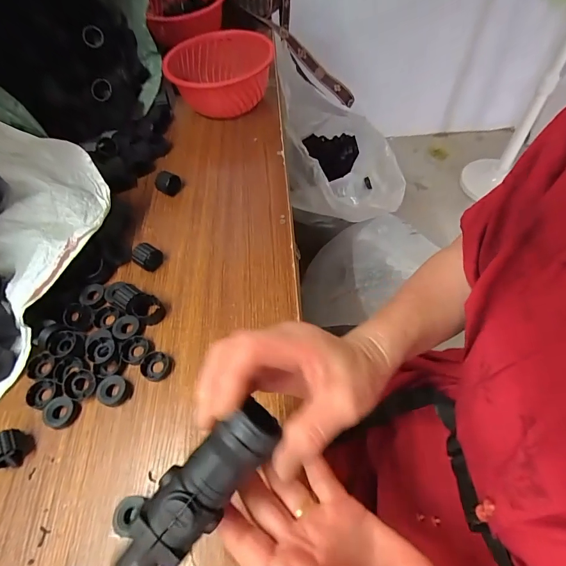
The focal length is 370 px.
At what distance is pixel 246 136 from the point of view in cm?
61.8

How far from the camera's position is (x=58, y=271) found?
0.416 meters

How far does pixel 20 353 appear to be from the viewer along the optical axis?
40.1cm

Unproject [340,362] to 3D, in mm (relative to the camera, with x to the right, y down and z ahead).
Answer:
(38, 53, 245)

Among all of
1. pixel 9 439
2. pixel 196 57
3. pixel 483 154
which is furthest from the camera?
pixel 483 154

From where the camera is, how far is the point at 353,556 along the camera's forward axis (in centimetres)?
22.4

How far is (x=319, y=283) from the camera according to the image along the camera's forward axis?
84.7 cm

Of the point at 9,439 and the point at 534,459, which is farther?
the point at 9,439

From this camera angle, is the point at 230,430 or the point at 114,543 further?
the point at 114,543

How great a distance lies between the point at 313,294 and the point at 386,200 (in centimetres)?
25.9

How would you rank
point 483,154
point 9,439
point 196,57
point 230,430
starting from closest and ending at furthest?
point 230,430, point 9,439, point 196,57, point 483,154

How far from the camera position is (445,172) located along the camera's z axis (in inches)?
62.38

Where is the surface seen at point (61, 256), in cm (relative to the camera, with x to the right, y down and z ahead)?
(-25.2, -3.0, 41.8)

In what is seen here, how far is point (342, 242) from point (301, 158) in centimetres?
24.8

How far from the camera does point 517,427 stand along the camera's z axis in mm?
245

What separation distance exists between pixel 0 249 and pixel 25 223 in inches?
1.85

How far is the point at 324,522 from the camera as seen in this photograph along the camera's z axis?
0.804 feet

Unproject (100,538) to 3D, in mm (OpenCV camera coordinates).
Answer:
(-156, 218, 314)

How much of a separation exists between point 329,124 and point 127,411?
0.917 metres

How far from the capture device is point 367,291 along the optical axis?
68.7 centimetres

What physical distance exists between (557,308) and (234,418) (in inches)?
8.09

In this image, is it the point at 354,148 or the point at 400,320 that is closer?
the point at 400,320

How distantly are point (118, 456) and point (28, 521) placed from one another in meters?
0.086
